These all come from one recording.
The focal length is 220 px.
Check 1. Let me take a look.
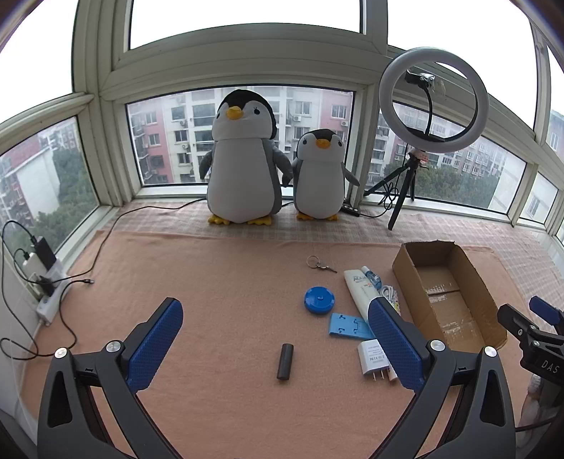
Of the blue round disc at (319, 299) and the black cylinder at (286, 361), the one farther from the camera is the blue round disc.
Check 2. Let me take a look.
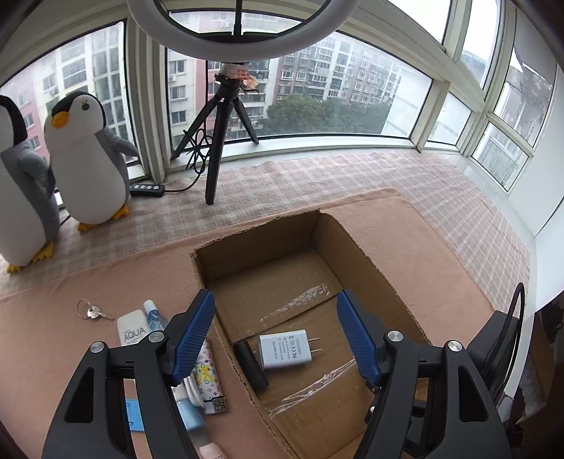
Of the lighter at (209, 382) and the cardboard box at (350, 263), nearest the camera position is the lighter.
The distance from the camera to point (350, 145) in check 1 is 520 mm.
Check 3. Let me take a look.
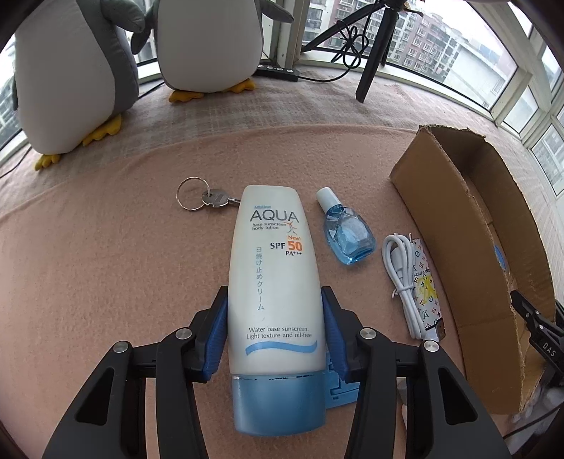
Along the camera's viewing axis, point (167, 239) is 132 mm out.
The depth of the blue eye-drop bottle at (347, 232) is 133 mm.
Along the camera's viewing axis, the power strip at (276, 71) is 244 mm out.
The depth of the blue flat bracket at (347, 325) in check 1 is 301 mm.
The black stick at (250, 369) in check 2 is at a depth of 172 mm.
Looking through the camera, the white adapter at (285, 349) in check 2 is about 183 mm away.
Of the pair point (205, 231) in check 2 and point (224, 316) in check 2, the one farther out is point (205, 231) in check 2.
